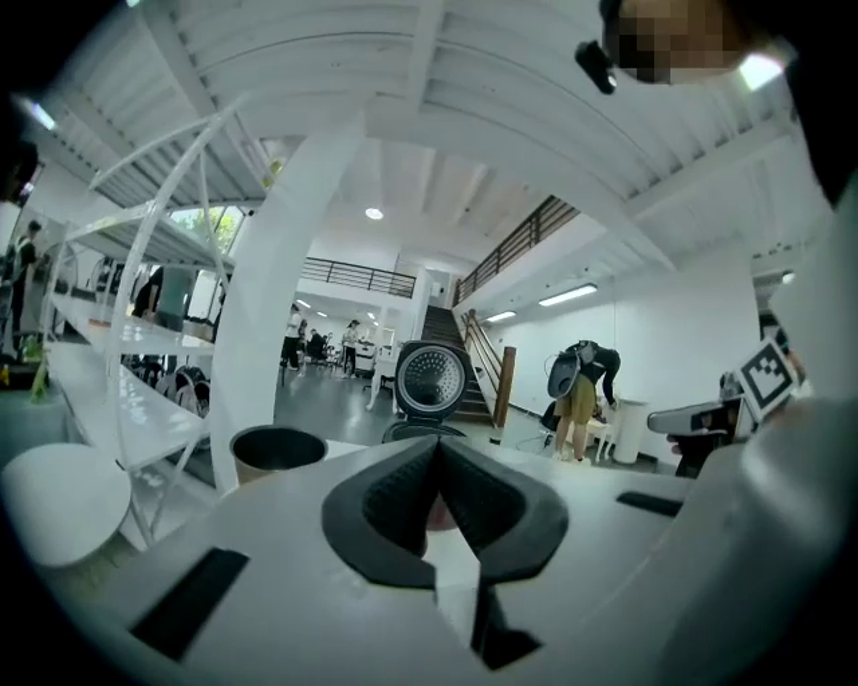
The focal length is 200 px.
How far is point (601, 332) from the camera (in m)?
2.611
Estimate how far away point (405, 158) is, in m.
4.025
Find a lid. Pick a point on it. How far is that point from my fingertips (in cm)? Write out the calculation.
Where the fingertips would meet: pixel (447, 432), depth ≈ 11.0 cm
Lid: pixel (431, 385), depth ≈ 68.8 cm
Ahead = object depth − fingertip depth = 68.8 − 11.0 = 57.8 cm
Right of the fingertips ≈ -1.6 cm
Down from the fingertips ≈ 10.5 cm
Distance = √(ahead² + right² + down²) = √(57.8² + (-1.6)² + 10.5²) = 58.8 cm
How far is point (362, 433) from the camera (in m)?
2.048
